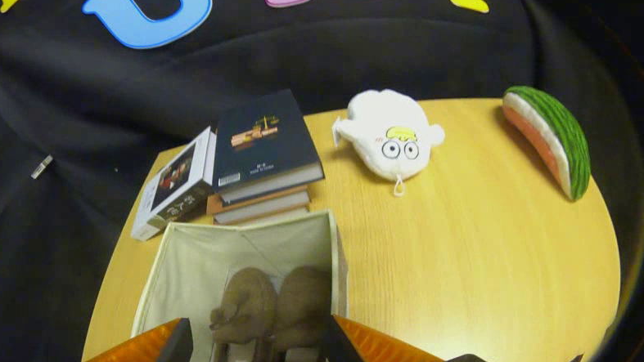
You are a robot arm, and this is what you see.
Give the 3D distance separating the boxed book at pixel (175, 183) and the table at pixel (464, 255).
0.548 m
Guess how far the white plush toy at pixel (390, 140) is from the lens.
0.430 m
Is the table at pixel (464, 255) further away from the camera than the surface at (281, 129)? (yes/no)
no
